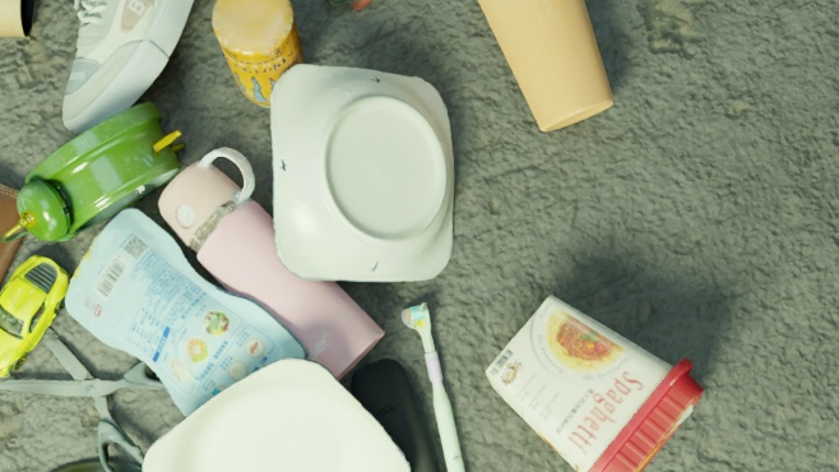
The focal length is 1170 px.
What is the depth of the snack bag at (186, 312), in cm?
89.8
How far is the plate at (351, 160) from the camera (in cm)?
87.7
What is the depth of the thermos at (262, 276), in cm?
90.0
